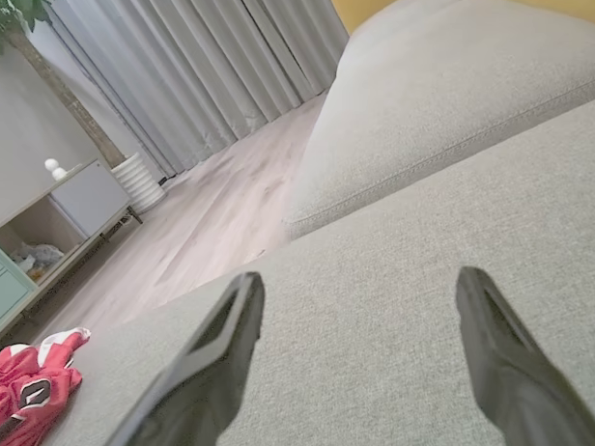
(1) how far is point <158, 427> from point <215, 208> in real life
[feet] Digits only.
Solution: 8.2
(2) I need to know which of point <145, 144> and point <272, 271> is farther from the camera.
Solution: point <145, 144>
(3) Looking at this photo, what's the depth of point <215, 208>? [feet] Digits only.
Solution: 8.3
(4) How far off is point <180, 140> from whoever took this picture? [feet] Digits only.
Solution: 13.7
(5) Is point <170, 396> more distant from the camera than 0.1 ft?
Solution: Yes
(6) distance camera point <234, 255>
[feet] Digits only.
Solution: 5.9
